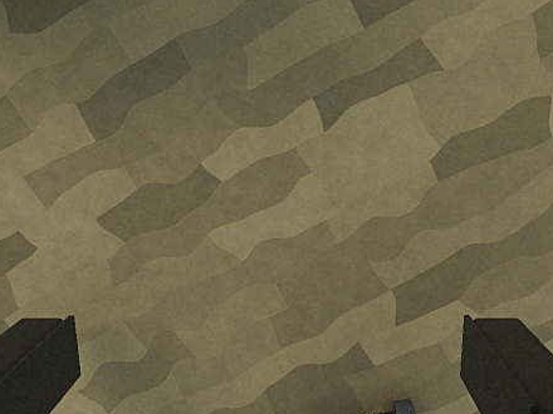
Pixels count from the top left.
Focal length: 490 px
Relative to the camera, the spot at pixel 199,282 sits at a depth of 13.1cm.
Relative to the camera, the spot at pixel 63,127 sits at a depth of 12.3cm.
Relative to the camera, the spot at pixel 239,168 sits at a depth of 12.4cm.
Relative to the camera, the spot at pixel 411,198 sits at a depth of 12.5cm.
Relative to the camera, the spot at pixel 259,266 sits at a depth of 13.0cm.
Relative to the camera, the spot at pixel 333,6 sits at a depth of 11.5cm.
